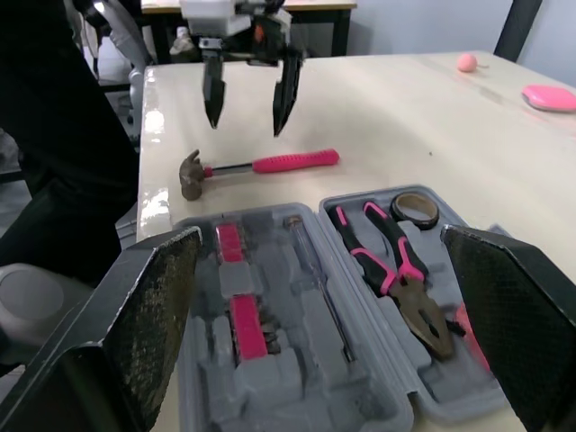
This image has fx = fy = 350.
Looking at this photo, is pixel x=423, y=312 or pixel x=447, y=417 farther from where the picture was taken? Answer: Pixel x=423, y=312.
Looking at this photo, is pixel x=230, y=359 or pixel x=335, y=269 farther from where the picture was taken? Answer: Pixel x=335, y=269.
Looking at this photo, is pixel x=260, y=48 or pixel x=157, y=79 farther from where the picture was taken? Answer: Pixel x=157, y=79.
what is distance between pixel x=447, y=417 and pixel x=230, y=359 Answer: Approx. 12.5 centimeters.
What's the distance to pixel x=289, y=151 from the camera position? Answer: Approx. 43.7 centimeters.
